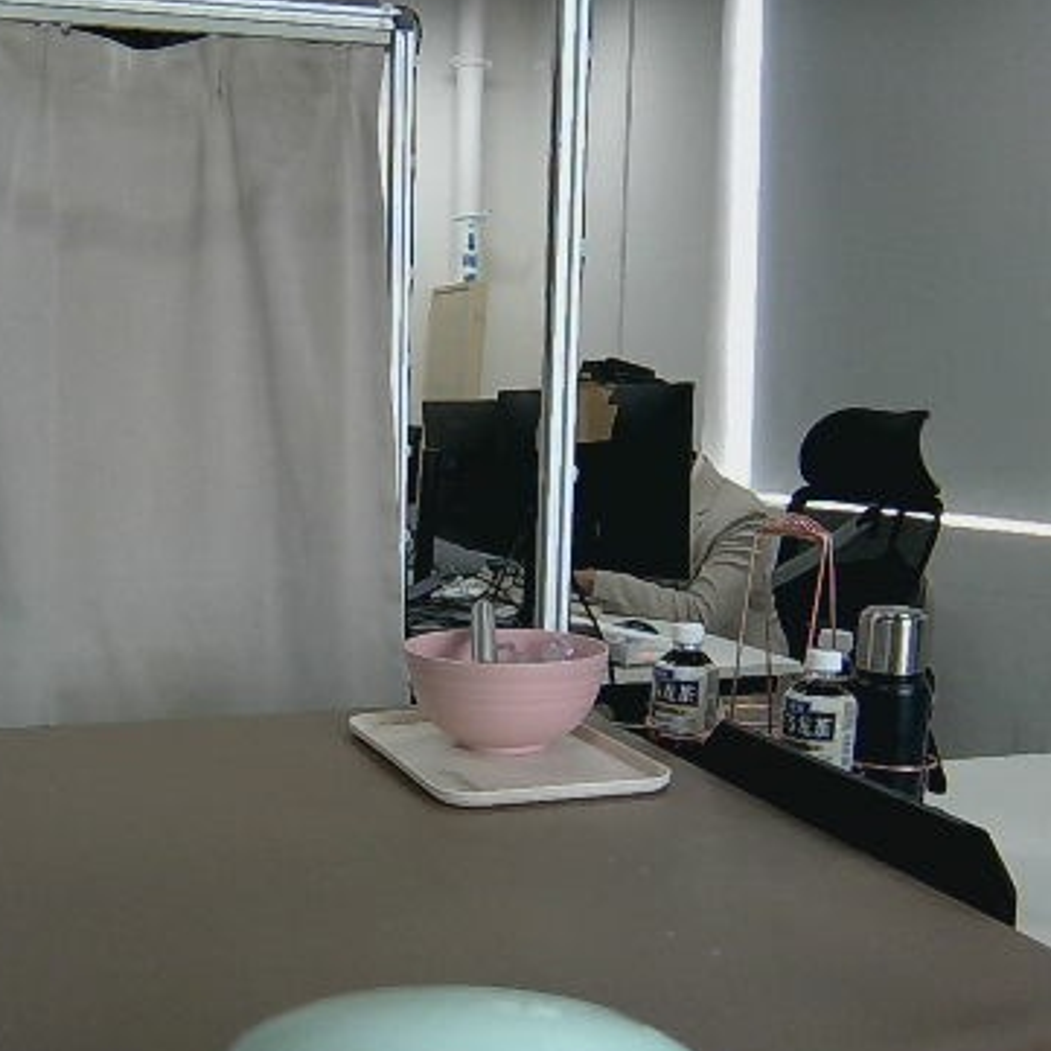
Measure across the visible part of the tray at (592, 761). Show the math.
Actual size: about 25.6 cm
Opposite edges: (379, 751), (666, 779)
Size in the image = sqrt((666 - 379)^2 + (779 - 751)^2) = 288 px
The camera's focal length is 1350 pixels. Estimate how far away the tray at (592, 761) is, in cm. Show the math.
Distance from the camera = focal length * actual size / size in the image = 1350 * 25.6 / 288 = 120.0 cm
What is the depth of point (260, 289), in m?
1.948
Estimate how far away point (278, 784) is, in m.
1.180
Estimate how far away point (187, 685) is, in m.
2.000
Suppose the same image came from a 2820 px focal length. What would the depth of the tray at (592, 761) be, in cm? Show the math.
Distance from the camera = focal length * actual size / size in the image = 2820 * 25.6 / 288 = 250.7 cm
